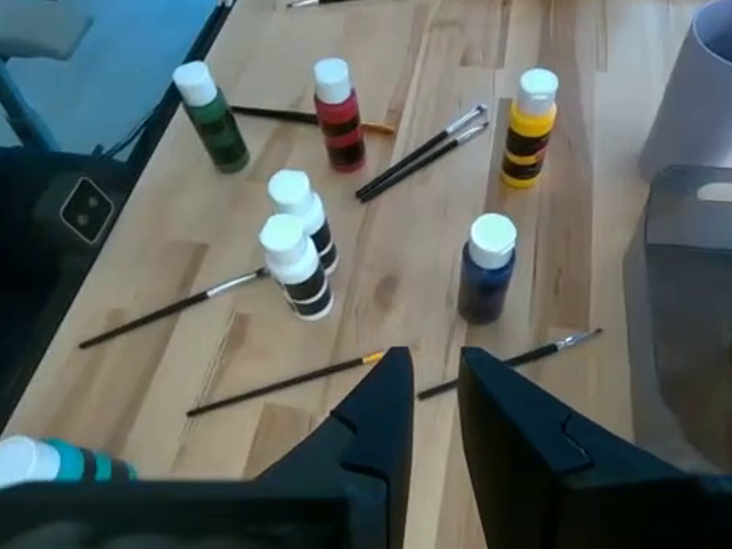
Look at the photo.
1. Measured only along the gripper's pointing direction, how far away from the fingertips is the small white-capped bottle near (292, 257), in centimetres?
Approximately 20.5 centimetres.
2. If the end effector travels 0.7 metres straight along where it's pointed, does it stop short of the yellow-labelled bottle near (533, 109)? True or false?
False.
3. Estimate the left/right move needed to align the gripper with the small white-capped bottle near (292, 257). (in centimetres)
Left by 7.2 centimetres.
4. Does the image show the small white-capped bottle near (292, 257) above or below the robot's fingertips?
Above.
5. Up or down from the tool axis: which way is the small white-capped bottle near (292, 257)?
Down.
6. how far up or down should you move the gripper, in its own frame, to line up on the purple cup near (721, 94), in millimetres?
Up by 49 millimetres.
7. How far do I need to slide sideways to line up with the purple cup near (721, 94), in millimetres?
Right by 199 millimetres.
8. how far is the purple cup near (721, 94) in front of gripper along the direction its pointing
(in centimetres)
Approximately 25.1 centimetres.
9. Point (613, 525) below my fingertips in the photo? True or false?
True.
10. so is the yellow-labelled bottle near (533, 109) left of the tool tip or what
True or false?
False.
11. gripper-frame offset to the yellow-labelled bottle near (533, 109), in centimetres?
Right by 8.8 centimetres, up by 3.8 centimetres, forward by 28.5 centimetres.
